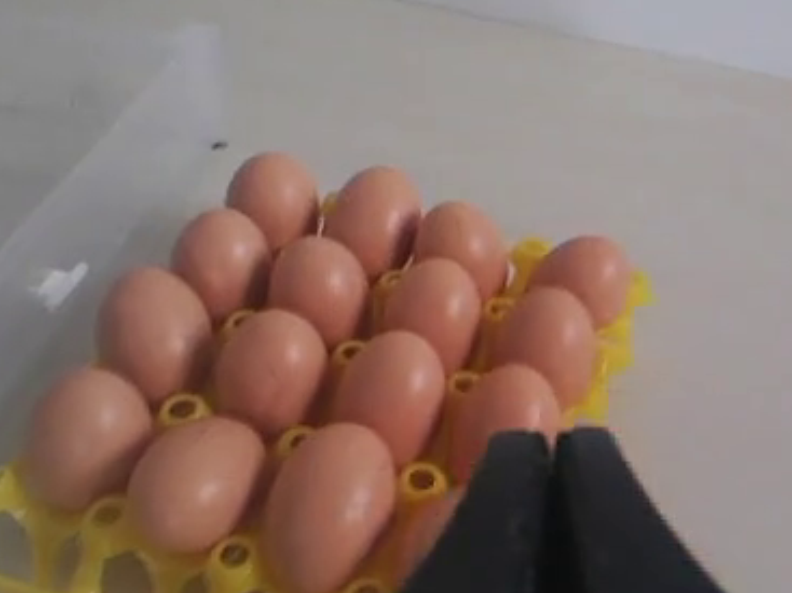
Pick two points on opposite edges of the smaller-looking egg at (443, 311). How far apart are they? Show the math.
True size ≈ 3.9 cm
Edges: (399, 280), (476, 335)
Size in the image = √((476 − 399)² + (335 − 280)²) = 95 px
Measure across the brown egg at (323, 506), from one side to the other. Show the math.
True size ≈ 4.0 cm
Edges: (277, 475), (374, 540)
Size in the image = √((374 − 277)² + (540 − 475)²) = 117 px
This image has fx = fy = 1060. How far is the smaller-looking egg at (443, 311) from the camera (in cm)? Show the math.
Distance from the camera = focal length × true size ÷ size in the image = 1060 × 3.9 ÷ 95 = 43.5 cm
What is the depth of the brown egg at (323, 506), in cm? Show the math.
Distance from the camera = focal length × true size ÷ size in the image = 1060 × 4.0 ÷ 117 = 36.2 cm
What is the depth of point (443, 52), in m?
0.719
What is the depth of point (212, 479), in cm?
36.1
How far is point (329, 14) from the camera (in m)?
0.742
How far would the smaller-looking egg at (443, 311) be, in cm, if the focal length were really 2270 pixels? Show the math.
Distance from the camera = focal length × true size ÷ size in the image = 2270 × 3.9 ÷ 95 = 93.2 cm
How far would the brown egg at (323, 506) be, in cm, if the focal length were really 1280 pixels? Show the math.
Distance from the camera = focal length × true size ÷ size in the image = 1280 × 4.0 ÷ 117 = 43.8 cm
